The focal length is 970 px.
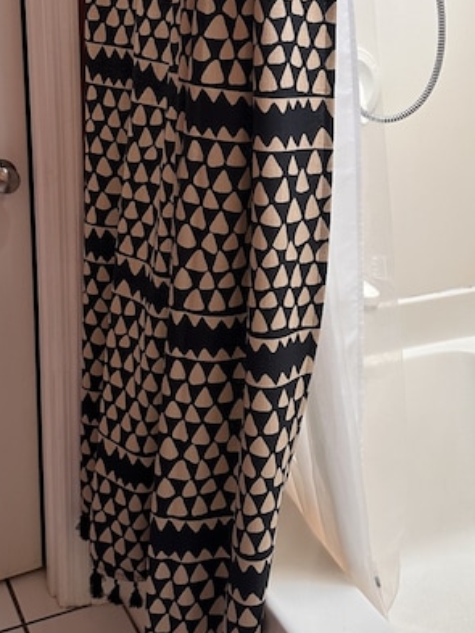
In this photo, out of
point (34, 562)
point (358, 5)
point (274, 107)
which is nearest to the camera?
point (274, 107)

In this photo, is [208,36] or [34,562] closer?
[208,36]

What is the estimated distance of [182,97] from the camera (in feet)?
4.03

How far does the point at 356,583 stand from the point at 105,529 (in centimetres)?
50

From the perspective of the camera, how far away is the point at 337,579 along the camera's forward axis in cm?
143

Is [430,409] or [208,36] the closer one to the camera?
[208,36]

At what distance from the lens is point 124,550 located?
1679 millimetres

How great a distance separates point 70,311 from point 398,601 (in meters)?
0.83

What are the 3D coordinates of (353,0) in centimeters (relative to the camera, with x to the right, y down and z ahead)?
(15, -41, 121)

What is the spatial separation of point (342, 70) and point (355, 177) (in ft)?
0.48

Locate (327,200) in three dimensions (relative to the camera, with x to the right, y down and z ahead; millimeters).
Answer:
(113, -146, 1207)

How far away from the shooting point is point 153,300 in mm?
1432

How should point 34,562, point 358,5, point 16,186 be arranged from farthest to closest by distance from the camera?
point 34,562, point 16,186, point 358,5

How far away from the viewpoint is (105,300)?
1704mm

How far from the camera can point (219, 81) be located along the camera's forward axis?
3.82 ft

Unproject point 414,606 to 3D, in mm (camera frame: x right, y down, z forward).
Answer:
(336, 542, 1915)

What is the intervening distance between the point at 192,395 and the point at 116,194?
445mm

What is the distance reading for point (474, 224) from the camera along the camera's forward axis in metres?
2.11

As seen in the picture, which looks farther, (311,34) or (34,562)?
(34,562)

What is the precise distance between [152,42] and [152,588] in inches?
30.5

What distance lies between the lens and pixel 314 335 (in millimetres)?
1259

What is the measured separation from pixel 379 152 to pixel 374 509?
1.85 feet

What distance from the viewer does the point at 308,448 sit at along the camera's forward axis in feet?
4.56
